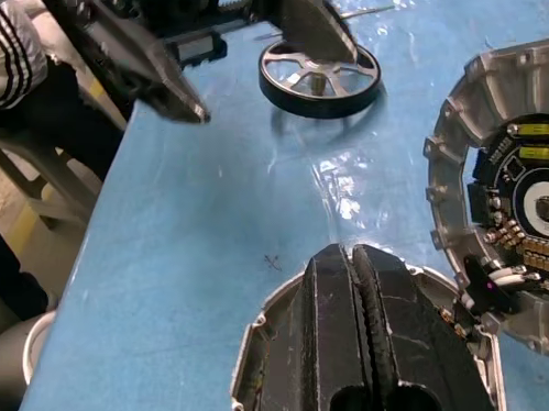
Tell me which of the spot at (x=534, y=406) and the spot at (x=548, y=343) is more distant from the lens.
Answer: The spot at (x=534, y=406)
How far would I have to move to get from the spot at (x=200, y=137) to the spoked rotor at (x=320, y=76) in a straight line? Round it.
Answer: ~0.10 m
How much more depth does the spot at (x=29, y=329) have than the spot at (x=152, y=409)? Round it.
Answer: ~0.10 m
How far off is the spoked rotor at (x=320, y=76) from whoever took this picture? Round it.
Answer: ~0.32 m
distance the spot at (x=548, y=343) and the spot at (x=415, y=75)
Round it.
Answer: ~0.24 m
